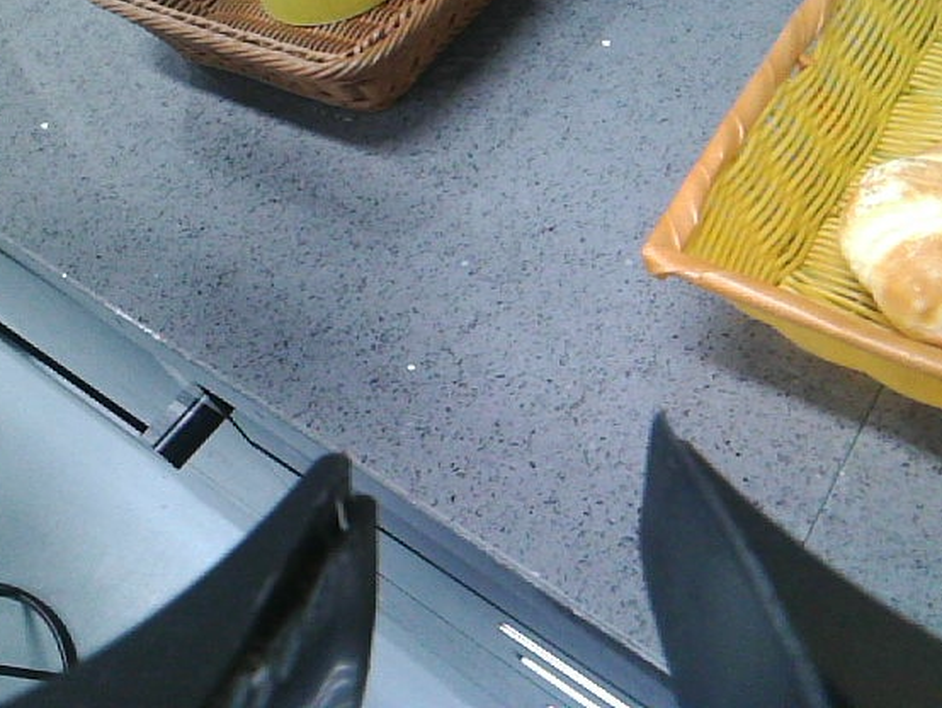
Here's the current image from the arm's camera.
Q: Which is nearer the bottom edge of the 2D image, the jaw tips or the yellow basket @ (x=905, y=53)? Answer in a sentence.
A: The jaw tips are nearer the bottom of the 2D image than the yellow basket @ (x=905, y=53).
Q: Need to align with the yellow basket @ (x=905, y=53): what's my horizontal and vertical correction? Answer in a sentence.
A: Translate 205 mm right and 28 mm up.
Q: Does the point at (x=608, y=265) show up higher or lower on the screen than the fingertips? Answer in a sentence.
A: The point at (x=608, y=265) is higher in the photo.
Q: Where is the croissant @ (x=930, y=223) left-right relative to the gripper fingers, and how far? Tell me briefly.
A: Just about 157 mm right.
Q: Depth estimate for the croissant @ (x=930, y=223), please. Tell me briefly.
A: Roughly 307 mm.
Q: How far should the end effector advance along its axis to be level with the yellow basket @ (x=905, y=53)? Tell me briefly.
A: About 340 mm along the axis.
